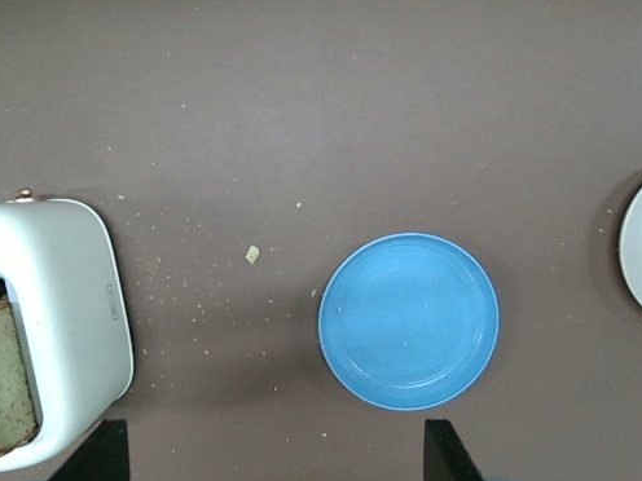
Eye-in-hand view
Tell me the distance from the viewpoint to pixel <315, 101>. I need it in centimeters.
~54.8 centimeters
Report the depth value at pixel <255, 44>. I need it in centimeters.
~53.9 centimeters
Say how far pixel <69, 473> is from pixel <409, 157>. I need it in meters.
~0.491 meters
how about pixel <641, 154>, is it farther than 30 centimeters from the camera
yes
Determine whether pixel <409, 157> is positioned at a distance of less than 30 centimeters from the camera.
no
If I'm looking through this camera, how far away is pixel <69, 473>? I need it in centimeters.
~11.6 centimeters
